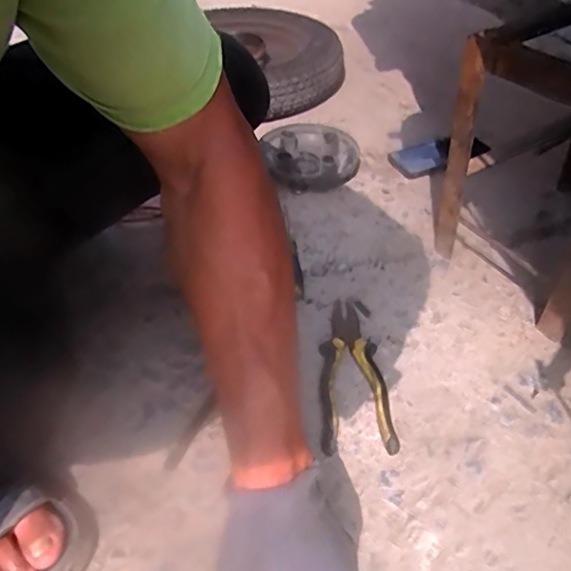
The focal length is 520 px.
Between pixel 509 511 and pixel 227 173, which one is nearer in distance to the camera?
pixel 227 173

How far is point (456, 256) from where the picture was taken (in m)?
0.732

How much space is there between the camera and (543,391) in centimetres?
55.8

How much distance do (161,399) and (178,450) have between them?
0.223 ft

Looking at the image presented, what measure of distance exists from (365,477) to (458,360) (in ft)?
0.586

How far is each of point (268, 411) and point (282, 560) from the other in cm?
8.4

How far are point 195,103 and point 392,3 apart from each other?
1.456 m

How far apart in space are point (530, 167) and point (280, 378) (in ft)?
1.844

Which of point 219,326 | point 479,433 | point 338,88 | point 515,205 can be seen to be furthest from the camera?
point 338,88

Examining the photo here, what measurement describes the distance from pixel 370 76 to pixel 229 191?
0.926 m

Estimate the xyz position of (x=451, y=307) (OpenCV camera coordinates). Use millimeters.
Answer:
(205, 27, 645)

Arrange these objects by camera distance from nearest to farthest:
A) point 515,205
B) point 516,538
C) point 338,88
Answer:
point 516,538 < point 515,205 < point 338,88

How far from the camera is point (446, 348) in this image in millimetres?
599

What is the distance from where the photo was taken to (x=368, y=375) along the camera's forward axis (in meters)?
0.562

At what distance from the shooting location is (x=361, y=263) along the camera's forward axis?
2.344 ft

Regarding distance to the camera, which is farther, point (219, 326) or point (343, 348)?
point (343, 348)

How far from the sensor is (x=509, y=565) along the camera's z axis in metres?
0.429

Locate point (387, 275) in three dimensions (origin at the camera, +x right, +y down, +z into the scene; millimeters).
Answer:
(134, -13, 691)

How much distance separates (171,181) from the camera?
36.6cm

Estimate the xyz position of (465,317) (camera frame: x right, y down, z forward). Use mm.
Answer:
(217, 39, 631)

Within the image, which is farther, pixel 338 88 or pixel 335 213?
pixel 338 88

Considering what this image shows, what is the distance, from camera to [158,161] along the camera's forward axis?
0.364 metres

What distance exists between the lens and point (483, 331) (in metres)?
0.616
